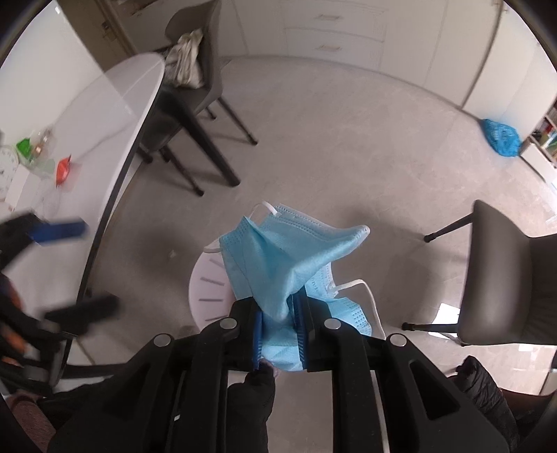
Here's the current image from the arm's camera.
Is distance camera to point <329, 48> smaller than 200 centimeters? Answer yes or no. yes
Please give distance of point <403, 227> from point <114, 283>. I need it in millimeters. 1605 millimeters
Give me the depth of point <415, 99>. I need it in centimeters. Around 115.9 centimeters.
